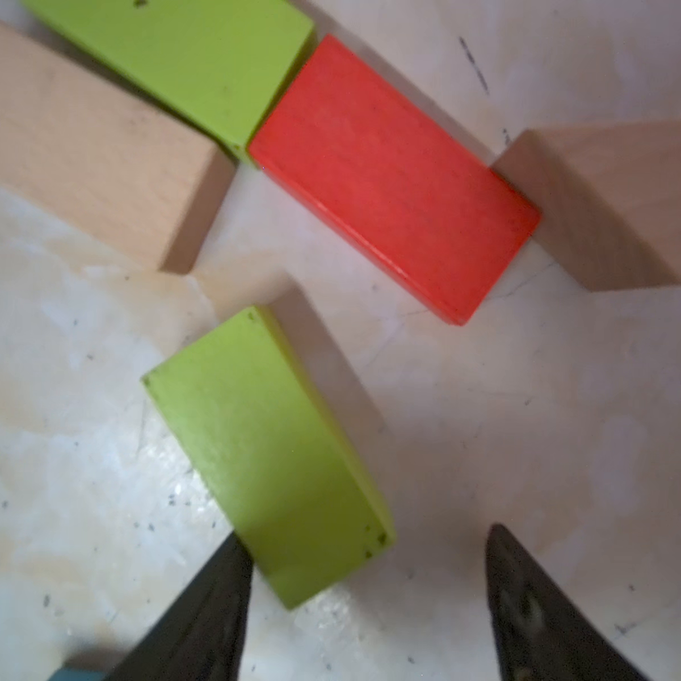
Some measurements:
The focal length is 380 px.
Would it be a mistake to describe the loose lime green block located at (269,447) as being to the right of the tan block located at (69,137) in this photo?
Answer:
no
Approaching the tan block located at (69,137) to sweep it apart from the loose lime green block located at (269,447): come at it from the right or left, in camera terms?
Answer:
right
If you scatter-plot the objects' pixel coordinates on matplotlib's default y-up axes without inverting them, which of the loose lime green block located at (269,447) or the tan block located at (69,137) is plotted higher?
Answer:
the loose lime green block
